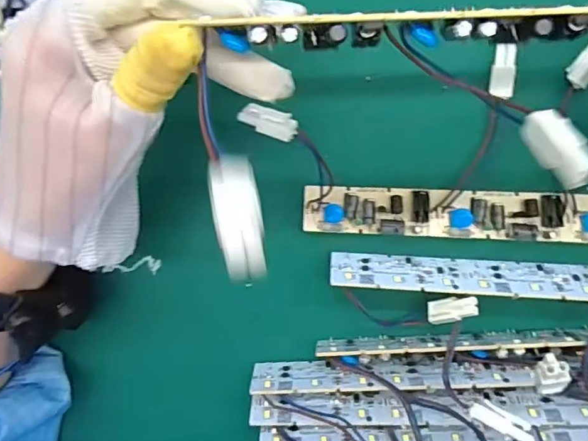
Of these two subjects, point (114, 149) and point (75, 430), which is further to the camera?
point (75, 430)

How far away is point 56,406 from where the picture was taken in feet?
0.825

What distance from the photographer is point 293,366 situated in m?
0.268

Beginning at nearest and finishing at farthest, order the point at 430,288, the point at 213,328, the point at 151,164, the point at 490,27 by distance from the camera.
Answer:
the point at 490,27 → the point at 430,288 → the point at 151,164 → the point at 213,328

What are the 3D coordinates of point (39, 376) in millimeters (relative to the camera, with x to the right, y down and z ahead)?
(-136, 83, 267)

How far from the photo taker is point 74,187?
17.5 centimetres

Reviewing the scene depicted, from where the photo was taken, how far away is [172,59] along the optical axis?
0.489 feet

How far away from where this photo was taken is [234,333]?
308 millimetres

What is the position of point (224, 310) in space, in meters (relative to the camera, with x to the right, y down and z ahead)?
(-0.043, 0.055, 0.309)

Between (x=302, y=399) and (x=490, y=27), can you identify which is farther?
(x=302, y=399)

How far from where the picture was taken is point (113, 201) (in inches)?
7.40

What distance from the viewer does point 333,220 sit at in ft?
0.848

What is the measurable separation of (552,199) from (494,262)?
0.138 feet

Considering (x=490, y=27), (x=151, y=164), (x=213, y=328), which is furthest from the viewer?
(x=213, y=328)

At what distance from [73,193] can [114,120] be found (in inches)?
1.27

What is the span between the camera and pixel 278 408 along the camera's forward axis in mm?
260

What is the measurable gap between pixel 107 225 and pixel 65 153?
37mm

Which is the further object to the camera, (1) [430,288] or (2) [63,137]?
(1) [430,288]

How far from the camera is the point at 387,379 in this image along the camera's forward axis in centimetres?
25.0

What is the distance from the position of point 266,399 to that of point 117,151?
15.4 cm

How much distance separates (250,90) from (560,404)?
21.0 cm

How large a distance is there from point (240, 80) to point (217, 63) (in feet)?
0.033

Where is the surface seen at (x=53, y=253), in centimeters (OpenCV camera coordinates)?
(-9.4, 1.3, 19.2)
